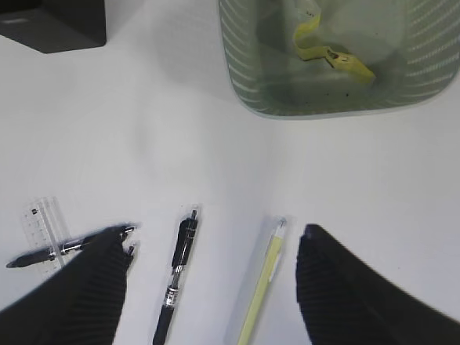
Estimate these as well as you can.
**Question:** Is the yellow pen at a distance of less than 0.5 meters from the tips of the gripper fingers?
**Answer:** Yes

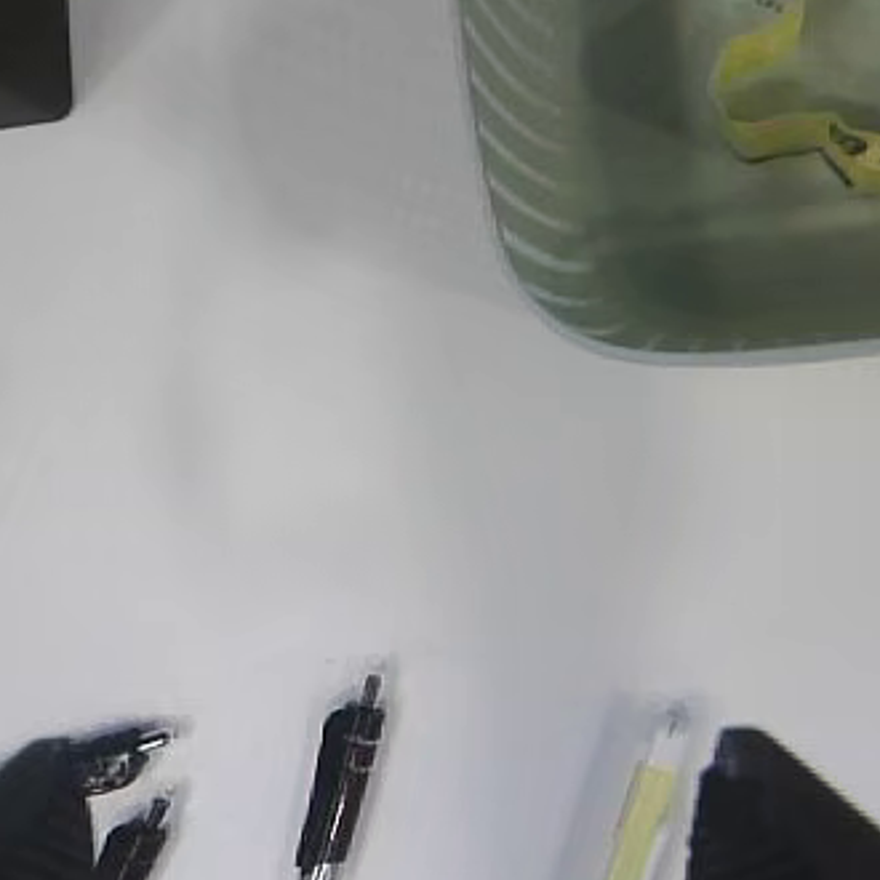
**Question:** Is the yellow pen at a distance of less than 0.1 meters from the tips of the gripper fingers?
**Answer:** No

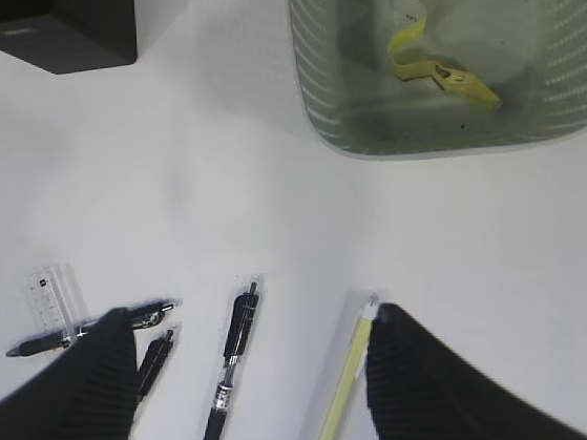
**Question:** Is the yellow pen @ (352, 369) at a distance of less than 0.2 meters from the tips of the gripper fingers?
**Answer:** No

